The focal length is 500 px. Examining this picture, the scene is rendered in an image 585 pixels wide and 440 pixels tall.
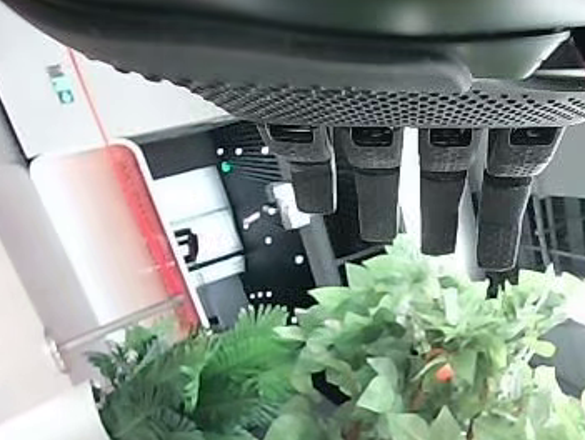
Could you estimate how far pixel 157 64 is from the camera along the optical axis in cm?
6.5

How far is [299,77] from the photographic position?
62 mm

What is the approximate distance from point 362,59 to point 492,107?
0.026 m

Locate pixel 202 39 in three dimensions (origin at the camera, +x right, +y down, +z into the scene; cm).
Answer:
(-0.9, -1.9, 6.0)

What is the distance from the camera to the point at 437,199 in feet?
0.506

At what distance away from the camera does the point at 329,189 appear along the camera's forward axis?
16.5cm

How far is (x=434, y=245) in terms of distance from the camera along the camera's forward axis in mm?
168

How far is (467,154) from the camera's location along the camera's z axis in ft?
0.445

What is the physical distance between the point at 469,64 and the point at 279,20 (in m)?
0.020

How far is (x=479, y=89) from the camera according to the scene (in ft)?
0.221

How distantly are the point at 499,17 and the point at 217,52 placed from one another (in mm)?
30

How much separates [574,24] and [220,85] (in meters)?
0.044

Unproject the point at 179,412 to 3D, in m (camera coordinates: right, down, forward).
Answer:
(-0.285, 0.497, 1.355)

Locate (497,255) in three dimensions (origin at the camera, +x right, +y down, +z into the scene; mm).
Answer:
(68, 11, 160)

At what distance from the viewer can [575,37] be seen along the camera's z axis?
0.054m

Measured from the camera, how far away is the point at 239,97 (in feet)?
0.270
